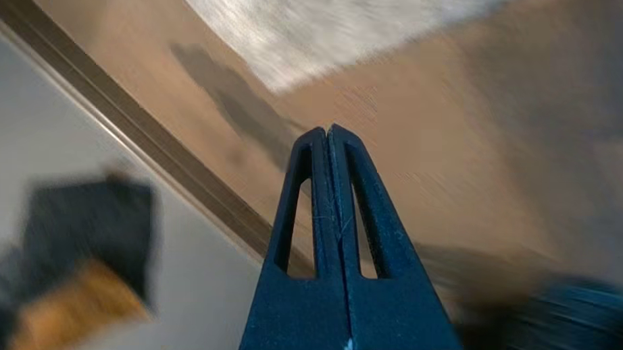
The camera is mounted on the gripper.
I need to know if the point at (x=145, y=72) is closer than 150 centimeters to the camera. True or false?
true
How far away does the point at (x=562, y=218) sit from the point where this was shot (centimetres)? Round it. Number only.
34
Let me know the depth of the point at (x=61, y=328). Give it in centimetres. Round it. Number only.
43
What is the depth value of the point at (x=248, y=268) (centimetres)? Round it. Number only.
87
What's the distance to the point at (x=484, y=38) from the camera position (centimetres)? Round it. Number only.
26
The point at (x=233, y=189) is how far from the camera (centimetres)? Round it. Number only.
83
